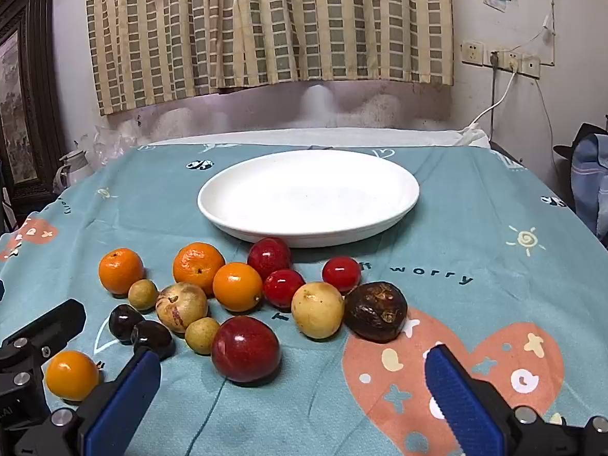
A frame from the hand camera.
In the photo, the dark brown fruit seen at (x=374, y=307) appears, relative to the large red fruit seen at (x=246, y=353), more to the right.
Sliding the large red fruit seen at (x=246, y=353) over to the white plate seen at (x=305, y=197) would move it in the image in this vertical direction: up.
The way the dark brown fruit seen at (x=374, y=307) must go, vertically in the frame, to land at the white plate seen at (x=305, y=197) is up.
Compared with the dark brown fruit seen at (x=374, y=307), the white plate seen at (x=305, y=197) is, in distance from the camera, farther.
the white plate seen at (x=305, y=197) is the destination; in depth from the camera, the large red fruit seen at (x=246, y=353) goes farther
